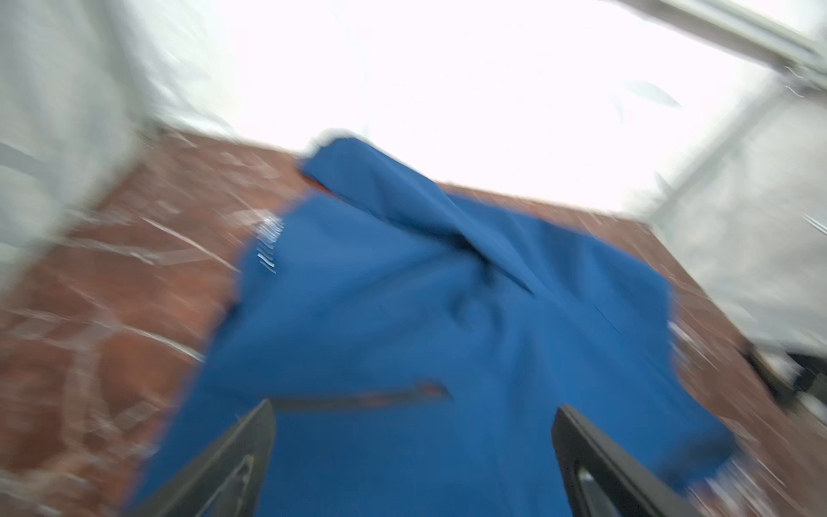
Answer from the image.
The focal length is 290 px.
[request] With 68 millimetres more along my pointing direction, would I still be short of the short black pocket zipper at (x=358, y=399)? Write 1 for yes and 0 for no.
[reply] 1
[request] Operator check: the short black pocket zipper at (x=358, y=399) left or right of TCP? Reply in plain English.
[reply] Should be left.
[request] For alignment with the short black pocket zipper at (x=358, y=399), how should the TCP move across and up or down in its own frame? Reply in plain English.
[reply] You'd move 50 millimetres to the left and 158 millimetres down.
